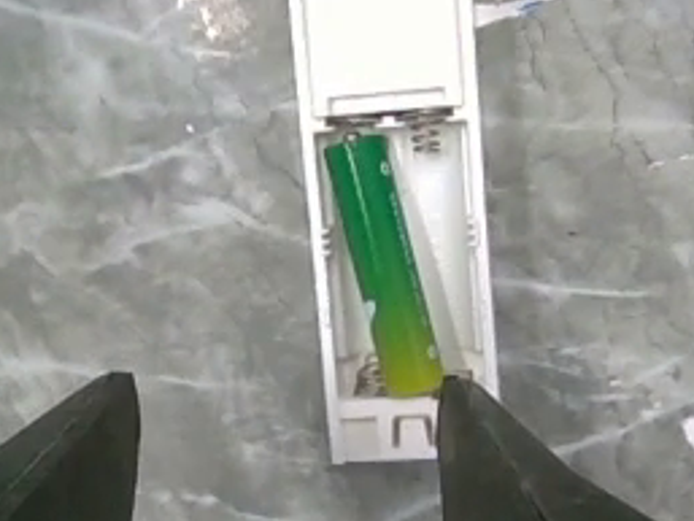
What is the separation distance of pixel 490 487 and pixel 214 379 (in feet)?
0.368

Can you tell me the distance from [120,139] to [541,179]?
0.079 metres

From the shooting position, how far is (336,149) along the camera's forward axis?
172 millimetres

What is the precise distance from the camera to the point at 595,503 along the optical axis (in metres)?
0.098

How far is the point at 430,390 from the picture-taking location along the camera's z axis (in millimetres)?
175

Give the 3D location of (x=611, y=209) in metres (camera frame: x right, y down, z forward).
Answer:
(0.047, -0.009, 0.191)

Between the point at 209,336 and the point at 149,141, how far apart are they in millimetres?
39

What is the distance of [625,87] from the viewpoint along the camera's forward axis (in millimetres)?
187

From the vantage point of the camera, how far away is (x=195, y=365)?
207mm

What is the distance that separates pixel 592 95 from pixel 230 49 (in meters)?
0.065

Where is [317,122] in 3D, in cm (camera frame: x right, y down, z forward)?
(-0.5, -2.2, 17.4)

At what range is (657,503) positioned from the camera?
200 millimetres

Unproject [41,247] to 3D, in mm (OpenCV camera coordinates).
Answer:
(-60, -3, 207)

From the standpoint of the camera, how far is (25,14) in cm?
19.9

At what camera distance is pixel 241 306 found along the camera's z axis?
0.204 m

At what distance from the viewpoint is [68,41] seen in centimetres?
19.9

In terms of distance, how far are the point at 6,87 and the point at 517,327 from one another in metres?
0.107

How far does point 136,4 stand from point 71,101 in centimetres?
2.2
